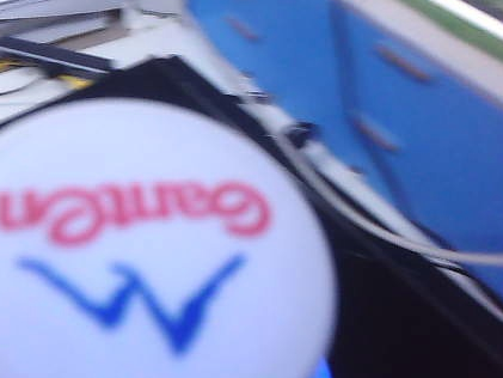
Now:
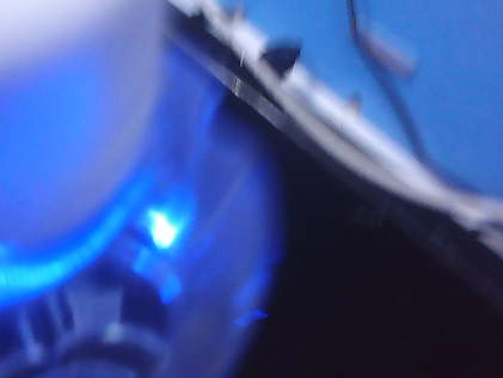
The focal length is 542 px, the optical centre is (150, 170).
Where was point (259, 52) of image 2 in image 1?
[283, 131]
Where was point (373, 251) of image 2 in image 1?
[359, 279]
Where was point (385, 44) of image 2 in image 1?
[375, 129]
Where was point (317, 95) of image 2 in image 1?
[326, 164]
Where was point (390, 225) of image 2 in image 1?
[373, 261]
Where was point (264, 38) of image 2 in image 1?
[288, 121]
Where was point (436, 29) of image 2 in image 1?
[409, 121]
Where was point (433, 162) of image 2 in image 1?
[413, 216]
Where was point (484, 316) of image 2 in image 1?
[436, 325]
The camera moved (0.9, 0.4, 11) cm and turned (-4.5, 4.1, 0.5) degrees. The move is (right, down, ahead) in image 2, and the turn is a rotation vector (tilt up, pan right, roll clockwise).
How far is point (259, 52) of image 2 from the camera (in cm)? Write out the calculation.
Same point in image 1: (283, 131)
Lens distortion: small
With the camera's turn undone = (283, 131) rotated by (4.5, -4.1, -0.5) degrees = (243, 88)
Disparity in y = 88 - 52 = 36 px
Pixels from centre = 88 - 170 = -82 px
Depth = (focal length · move down - pixels from centre · move ahead) / disparity = (542 · 0.4 - (-82) · 11) / 36 = (216.8 - (-902)) / 36 = 1118.8 / 36 = 31.1 cm
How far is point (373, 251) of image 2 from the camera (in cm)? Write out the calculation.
Same point in image 1: (359, 279)
Lens distortion: small
With the camera's turn undone = (359, 279) rotated by (4.5, -4.1, -0.5) degrees = (314, 232)
Disparity in x = 314 - 373 = -59 px
Pixels from centre = 314 - 150 = 164 px
Depth = (focal length · move right - pixels from centre · move ahead) / disparity = (542 · 0.9 - 164 · 11) / (-59) = (487.8 - 1804) / (-59) = -1316.2 / (-59) = 22.3 cm
